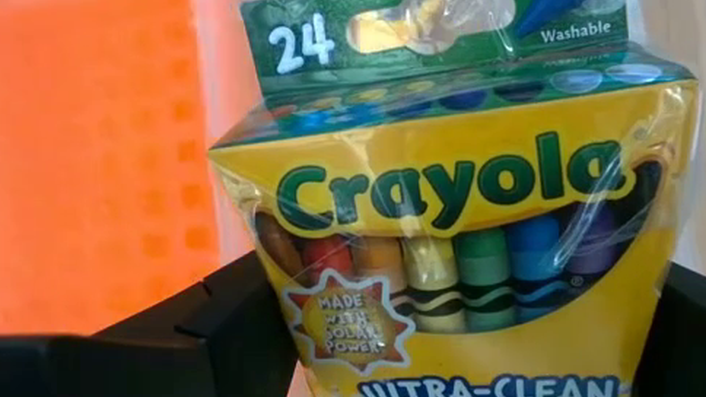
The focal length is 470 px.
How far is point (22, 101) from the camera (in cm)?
19.8
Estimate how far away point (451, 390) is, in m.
0.08
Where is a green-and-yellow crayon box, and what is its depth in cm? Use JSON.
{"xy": [454, 164], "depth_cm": 6.8}
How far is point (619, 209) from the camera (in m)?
0.07
